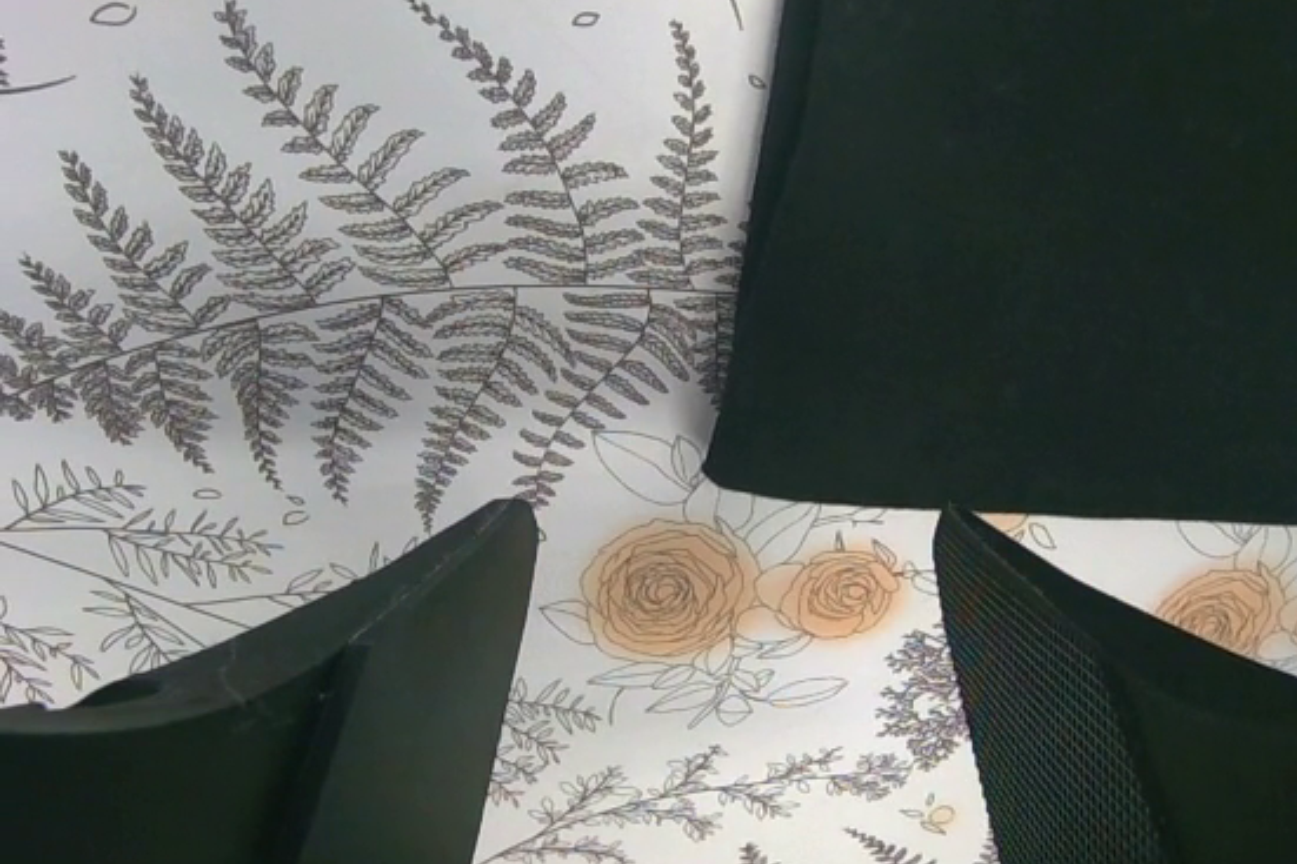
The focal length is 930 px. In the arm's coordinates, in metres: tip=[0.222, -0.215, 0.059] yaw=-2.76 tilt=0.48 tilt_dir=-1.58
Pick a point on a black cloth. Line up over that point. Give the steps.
Black cloth: pixel (1126, 231)
Spot straight below the gripper: (685, 409)
Offset right in the image ≈ 0.085 m
Offset up in the image ≈ 0.036 m
Image right, in the arm's axes = (cos(yaw), sin(yaw)) = (cos(-2.76), sin(-2.76)) = (-0.928, -0.372)
Image up, in the arm's axes = (-sin(yaw), cos(yaw)) = (0.372, -0.928)
Move = offset right × image right + offset up × image up = 0.085 × (-0.928, -0.372) + 0.036 × (0.372, -0.928) = (-0.065, -0.065) m
Target = tip + move = (0.222, -0.215) + (-0.065, -0.065) = (0.157, -0.280) m
Length of the move = √((-0.065)² + (-0.065)²) = 0.092 m
Lined up before the move (within 0.02 m)? 0.092 ≥ 0.02, so no
